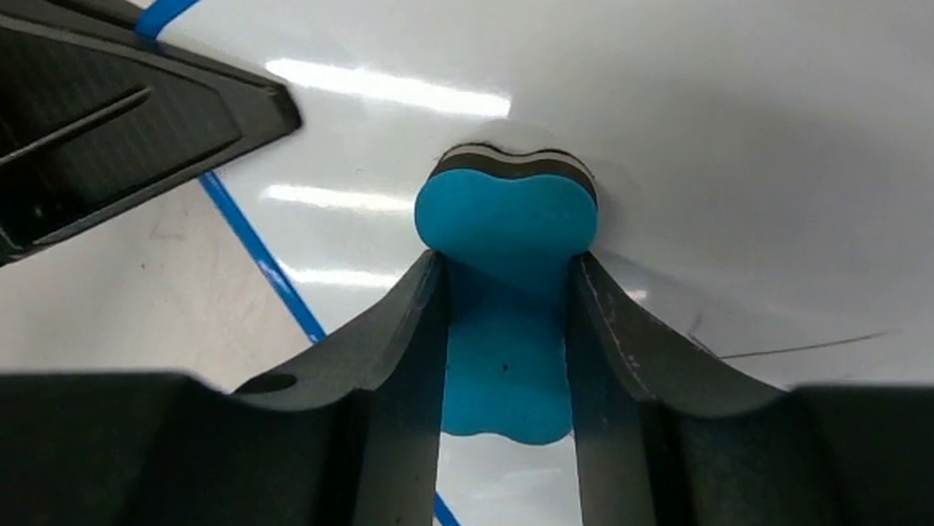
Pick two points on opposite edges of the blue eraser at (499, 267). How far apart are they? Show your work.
Real size ≈ 6.9 cm
Edge pixels: (479, 433), (514, 155)
Size in pixels = √((514 - 479)² + (433 - 155)²) = 280 px
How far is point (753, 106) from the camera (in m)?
0.14
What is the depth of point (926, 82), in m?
0.13
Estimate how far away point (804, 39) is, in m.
0.13
